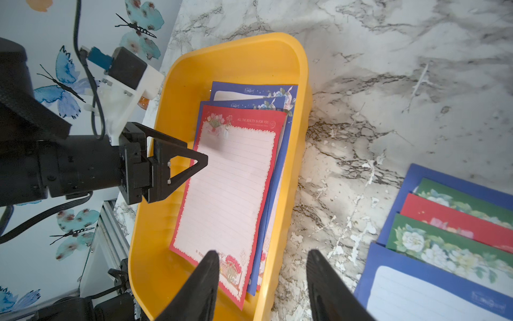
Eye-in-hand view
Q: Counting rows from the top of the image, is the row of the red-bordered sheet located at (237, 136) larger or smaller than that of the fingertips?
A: Smaller
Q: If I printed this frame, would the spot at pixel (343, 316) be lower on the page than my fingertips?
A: Yes
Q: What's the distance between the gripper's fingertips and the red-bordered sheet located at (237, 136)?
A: Around 20.3 cm
